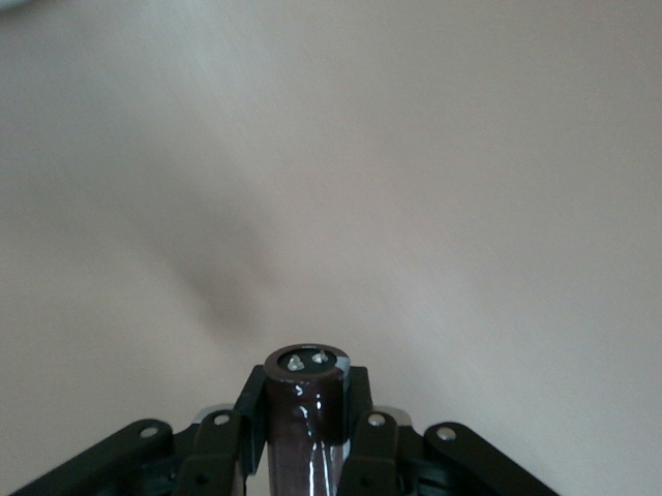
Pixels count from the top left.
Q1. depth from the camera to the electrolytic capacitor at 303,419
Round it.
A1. ~0.13 meters.

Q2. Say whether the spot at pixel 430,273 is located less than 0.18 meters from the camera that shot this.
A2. No.

